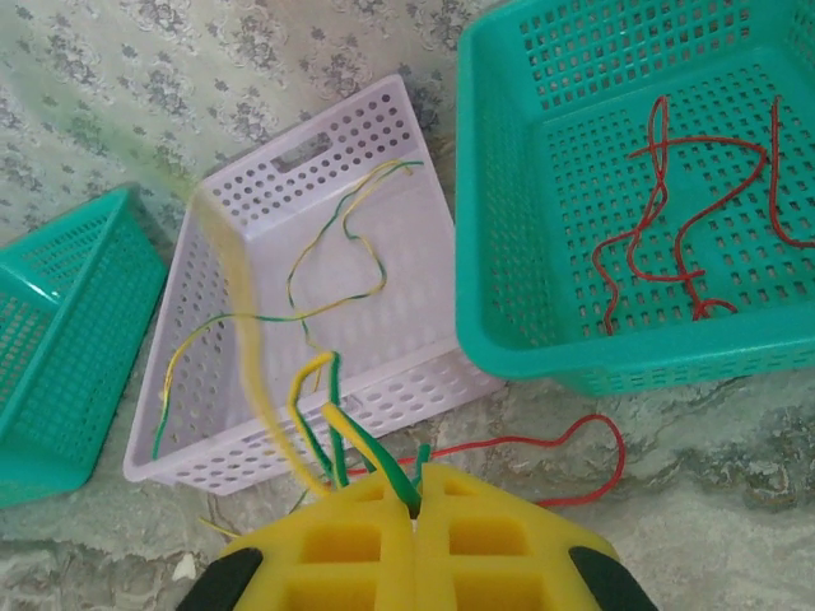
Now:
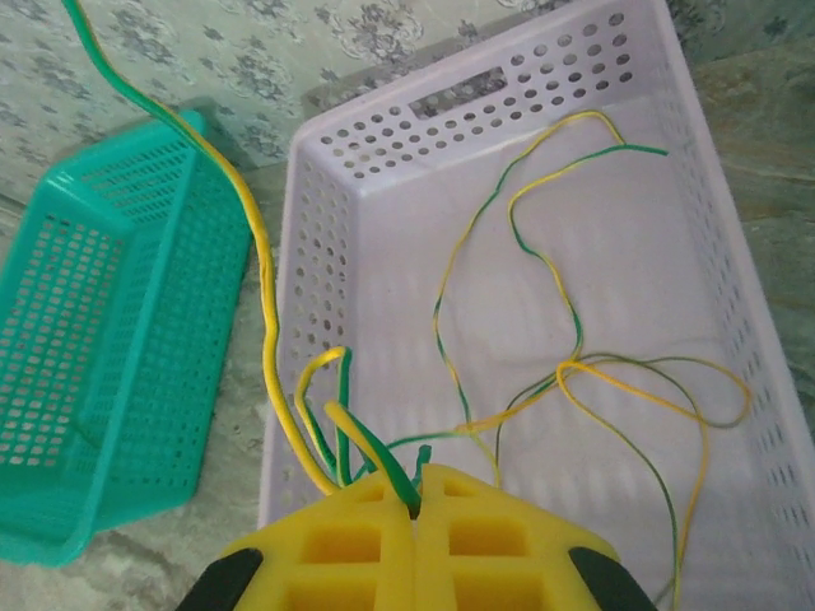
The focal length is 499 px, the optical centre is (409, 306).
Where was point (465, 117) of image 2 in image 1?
[311, 170]
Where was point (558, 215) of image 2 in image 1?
[372, 217]
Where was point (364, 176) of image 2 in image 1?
[248, 222]
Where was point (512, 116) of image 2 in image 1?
[342, 168]
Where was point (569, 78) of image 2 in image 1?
[371, 138]
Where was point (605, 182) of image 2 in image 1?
[400, 194]
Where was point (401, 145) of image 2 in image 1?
[271, 194]
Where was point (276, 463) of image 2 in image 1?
[157, 370]
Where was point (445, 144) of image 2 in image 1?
[301, 192]
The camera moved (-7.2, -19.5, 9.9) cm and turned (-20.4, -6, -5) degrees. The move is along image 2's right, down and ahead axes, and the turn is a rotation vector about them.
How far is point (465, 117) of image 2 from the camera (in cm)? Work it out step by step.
Same point in image 1: (311, 170)
Lens distortion: small
Without the rotation = (311, 170) rotated by (20.4, 6, 5) degrees = (375, -55)
Shift in y = -55 - 117 = -172 px
Pixels from centre = -55 - 306 = -361 px
Depth = (focal length * move down - pixels from centre * move ahead) / shift = (499 * (-19.5) - (-361) * 9.9) / (-172) = (-9730.5 - (-3573.9)) / (-172) = -6156.6 / (-172) = 35.8 cm
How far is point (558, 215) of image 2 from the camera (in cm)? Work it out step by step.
Same point in image 1: (372, 217)
Lens distortion: small
Without the rotation = (372, 217) rotated by (20.4, 6, 5) degrees = (441, 11)
Shift in y = 11 - 215 = -204 px
Pixels from centre = 11 - 306 = -295 px
Depth = (focal length * move down - pixels from centre * move ahead) / shift = (499 * (-19.5) - (-295) * 9.9) / (-204) = (-9730.5 - (-2920.5)) / (-204) = -6810 / (-204) = 33.4 cm
